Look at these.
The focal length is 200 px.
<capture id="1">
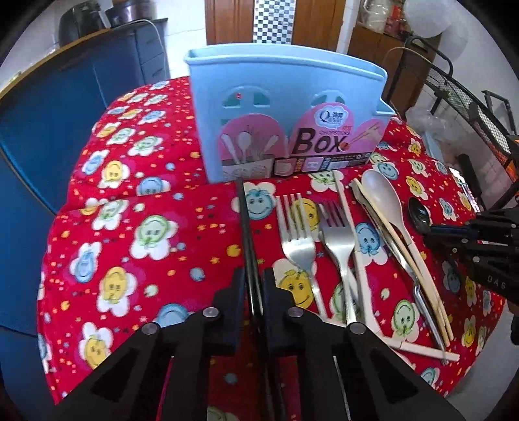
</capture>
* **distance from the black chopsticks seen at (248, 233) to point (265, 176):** 2.5 inches
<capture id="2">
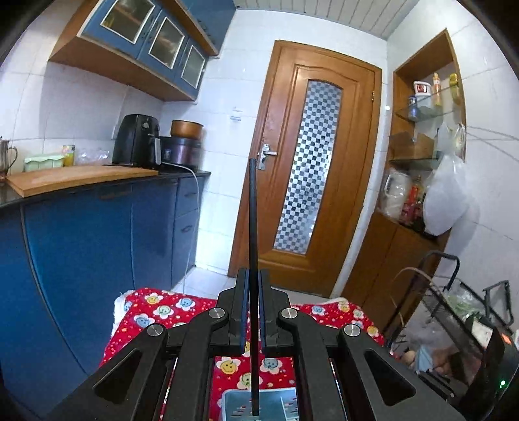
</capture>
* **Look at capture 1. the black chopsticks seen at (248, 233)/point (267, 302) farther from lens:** the black chopsticks seen at (248, 233)
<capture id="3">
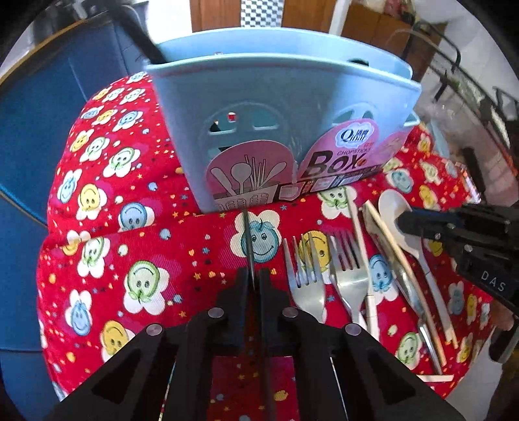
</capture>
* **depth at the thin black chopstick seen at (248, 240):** 5.3 inches
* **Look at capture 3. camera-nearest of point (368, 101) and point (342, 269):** point (368, 101)
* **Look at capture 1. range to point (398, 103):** 21.0 inches
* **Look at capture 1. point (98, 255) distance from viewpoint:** 5.0 inches
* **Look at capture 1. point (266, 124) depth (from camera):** 5.1 inches
